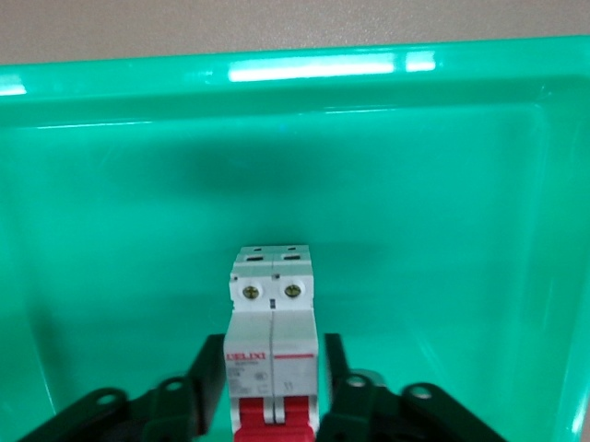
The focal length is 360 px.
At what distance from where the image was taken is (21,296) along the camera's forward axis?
197 millimetres

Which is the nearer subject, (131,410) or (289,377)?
(131,410)

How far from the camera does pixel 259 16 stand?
16.0 centimetres

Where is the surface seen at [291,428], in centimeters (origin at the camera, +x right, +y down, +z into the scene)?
(-0.2, 8.0, 13.8)

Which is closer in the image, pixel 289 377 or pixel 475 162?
pixel 289 377

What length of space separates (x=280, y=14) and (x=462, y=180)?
118 mm

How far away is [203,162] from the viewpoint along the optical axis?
0.177 meters

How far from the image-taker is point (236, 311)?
0.495 feet

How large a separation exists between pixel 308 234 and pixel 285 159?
4.1cm

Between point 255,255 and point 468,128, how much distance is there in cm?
12.1

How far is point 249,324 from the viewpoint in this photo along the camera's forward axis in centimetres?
14.4

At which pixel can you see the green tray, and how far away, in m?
(323,67), 0.142 m

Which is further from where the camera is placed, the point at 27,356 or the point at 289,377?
the point at 27,356

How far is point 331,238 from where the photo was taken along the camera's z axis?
189 millimetres

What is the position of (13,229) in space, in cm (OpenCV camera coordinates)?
(-15.0, 0.4, 18.6)

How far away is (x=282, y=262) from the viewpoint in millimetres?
165

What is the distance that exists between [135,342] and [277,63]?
0.564ft

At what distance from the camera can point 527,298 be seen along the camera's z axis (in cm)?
19.5

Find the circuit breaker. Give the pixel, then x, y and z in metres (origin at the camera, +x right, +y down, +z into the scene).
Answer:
[274, 345], at (-0.009, 0.046, 0.133)
